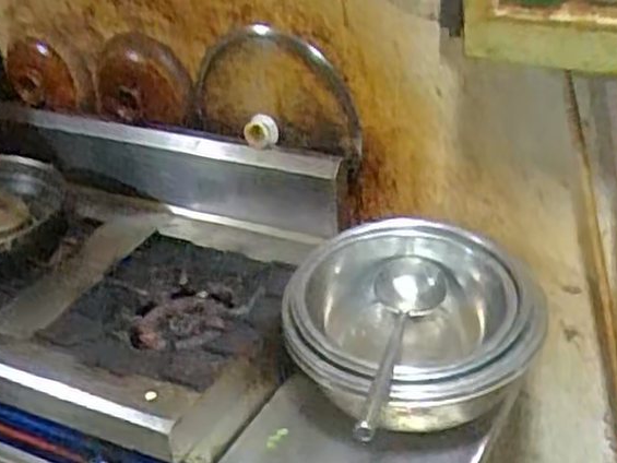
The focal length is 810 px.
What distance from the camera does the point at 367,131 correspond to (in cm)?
133.5

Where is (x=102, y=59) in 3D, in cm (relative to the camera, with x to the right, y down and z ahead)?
(-40.4, -33.7, 160.8)

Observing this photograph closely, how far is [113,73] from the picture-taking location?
5.184 ft

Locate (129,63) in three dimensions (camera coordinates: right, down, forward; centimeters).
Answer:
(-33.8, -31.7, 154.7)

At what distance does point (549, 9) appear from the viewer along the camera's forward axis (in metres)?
1.015

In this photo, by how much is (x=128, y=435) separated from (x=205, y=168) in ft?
1.753

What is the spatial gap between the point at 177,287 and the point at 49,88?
24.80 inches

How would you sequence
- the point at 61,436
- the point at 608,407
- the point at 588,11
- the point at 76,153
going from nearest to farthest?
1. the point at 588,11
2. the point at 61,436
3. the point at 608,407
4. the point at 76,153

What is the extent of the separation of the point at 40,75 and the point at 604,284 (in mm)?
1163

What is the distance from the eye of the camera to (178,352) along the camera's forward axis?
3.795 ft

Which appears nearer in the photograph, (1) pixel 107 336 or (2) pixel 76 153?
(1) pixel 107 336

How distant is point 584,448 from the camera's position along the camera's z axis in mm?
1347

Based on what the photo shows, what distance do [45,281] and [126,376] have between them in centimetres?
32.3

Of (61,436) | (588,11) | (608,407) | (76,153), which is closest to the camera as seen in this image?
(588,11)

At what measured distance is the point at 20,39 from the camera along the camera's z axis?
170.4 cm

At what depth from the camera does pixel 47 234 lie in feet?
4.538

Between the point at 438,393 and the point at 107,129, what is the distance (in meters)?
0.812

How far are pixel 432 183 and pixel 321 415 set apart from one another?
450 millimetres

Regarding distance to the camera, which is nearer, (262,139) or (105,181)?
(262,139)

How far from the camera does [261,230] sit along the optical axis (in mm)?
1374

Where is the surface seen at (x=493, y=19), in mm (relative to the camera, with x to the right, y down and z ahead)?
(243, -280, 1061)

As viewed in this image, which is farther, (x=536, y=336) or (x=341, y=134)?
(x=341, y=134)

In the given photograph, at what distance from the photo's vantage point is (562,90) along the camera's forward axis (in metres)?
1.097
